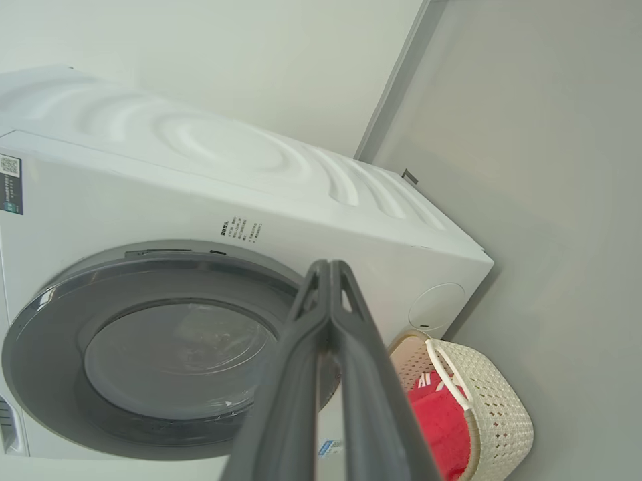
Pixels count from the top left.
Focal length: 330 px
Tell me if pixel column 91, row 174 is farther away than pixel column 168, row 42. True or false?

false

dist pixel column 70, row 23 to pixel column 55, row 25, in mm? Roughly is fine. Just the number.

29

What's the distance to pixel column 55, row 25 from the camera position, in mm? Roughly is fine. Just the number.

611

